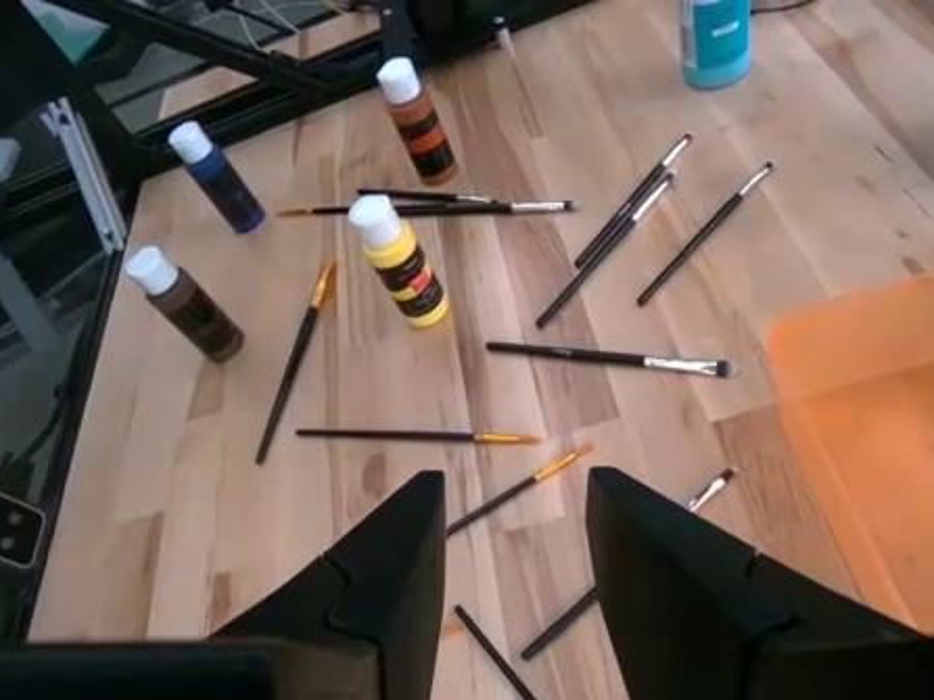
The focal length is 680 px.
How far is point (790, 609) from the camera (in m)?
0.063
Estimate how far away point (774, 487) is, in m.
0.338
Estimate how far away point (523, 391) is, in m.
0.419
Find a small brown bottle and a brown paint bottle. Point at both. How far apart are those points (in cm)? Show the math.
Small brown bottle: pixel (178, 295), depth ≈ 46.6 cm
Brown paint bottle: pixel (414, 115), depth ≈ 51.0 cm
Offset in the image plane ≈ 21.2 cm
Depth offset = 51.0 − 46.6 = 4.4 cm
Total distance = √(offset in the image plane² + depth offset²) = √(21.2² + 4.4²) = 21.7 cm
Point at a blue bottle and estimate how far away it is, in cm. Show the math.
Pixel: (715, 42)
Edge pixels: (682, 44), (749, 44)
Size in pixels = 749 − 682 = 67 px
Actual size ≈ 4.8 cm
Distance = focal length × actual size / size in pixels = 680 × 4.8 / 67 = 48.7 cm
